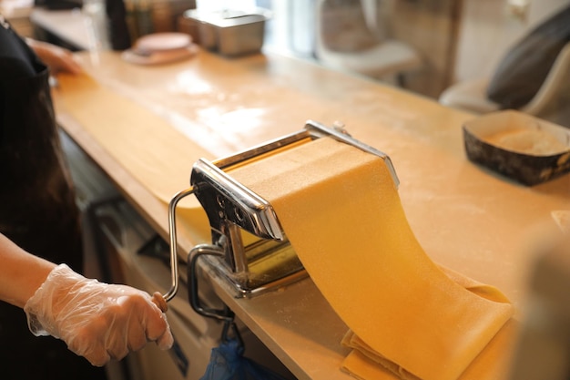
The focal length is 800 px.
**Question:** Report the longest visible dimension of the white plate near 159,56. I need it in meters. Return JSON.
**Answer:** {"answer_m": 0.153}

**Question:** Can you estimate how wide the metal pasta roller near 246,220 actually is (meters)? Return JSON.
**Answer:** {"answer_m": 0.168}

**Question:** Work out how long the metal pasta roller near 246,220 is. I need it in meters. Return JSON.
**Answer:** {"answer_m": 0.254}

